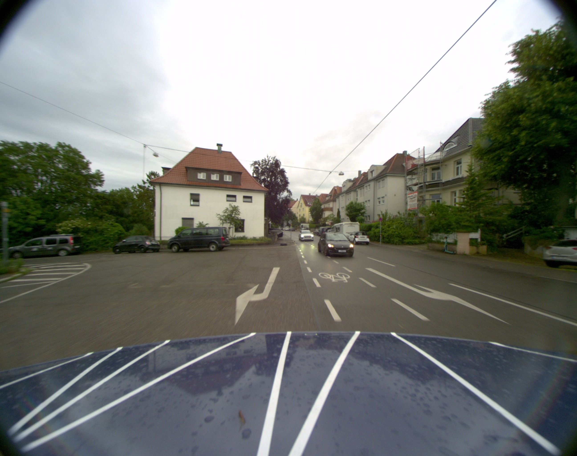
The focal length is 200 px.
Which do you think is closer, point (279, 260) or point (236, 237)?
point (279, 260)

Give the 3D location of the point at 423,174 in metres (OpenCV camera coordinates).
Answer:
(16.70, -6.99, 25.29)

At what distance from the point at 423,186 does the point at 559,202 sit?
11762mm

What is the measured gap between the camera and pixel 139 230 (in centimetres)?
2130

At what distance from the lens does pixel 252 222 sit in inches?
998

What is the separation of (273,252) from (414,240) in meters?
15.6

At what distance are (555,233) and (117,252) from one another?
3163 cm

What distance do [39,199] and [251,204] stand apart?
19430 mm

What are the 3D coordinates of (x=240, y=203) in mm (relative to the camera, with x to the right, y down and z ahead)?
(-6011, -3246, 24717)

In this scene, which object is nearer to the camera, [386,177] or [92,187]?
[92,187]

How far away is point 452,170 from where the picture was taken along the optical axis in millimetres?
21973

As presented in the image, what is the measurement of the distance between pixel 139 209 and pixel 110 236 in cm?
832

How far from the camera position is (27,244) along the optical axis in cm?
1637

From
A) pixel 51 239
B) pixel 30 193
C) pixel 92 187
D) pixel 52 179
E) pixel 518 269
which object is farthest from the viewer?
pixel 92 187

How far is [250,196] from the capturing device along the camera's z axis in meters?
25.2

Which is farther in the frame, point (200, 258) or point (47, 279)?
point (200, 258)

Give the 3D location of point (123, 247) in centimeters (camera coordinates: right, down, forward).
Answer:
(-1353, 142, 1650)

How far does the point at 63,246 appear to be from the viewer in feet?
56.1

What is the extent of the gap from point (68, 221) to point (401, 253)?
1167 inches

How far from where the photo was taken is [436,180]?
2231cm

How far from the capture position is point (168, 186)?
860 inches

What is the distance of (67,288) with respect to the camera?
21.5 feet

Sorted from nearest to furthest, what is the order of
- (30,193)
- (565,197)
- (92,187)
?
(565,197) → (30,193) → (92,187)
